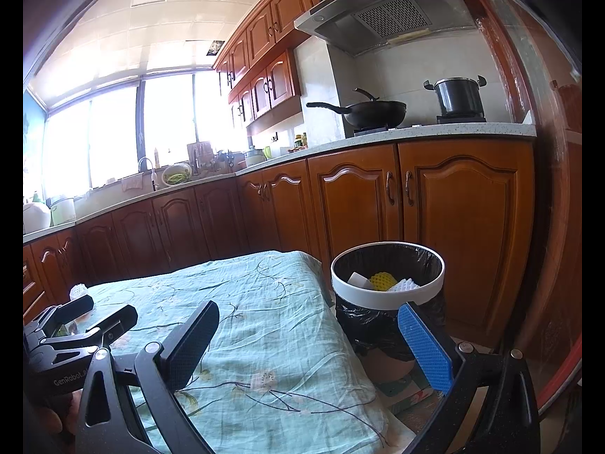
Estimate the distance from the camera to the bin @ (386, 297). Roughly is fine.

Around 10 in.

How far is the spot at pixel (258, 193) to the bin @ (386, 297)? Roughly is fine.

Around 51 in.

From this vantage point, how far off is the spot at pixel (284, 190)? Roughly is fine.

Around 46 in.

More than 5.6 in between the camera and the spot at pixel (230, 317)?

Yes.

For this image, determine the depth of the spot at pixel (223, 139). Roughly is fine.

Around 84 in.

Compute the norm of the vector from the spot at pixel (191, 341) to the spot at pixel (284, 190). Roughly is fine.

Around 45 in.

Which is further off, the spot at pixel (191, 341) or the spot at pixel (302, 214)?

The spot at pixel (302, 214).

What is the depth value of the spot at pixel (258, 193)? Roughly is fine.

Around 56 in.

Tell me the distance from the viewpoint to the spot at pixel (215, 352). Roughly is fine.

Around 9 in.

